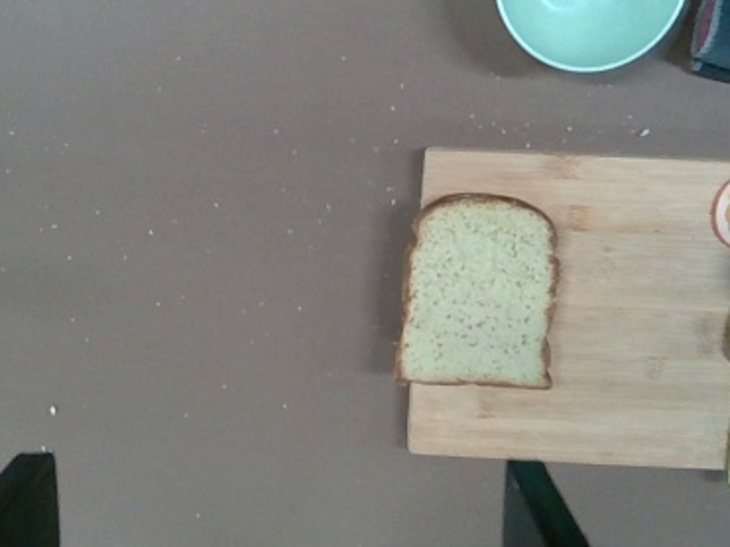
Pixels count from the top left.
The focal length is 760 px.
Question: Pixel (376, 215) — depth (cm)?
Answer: 56.1 cm

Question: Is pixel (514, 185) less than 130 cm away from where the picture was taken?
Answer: yep

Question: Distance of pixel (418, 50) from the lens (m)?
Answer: 0.523 m

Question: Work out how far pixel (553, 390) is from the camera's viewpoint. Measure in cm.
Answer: 58.8 cm

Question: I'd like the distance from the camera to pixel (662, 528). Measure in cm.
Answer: 63.3 cm

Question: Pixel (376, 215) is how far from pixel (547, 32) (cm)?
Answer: 17.5 cm

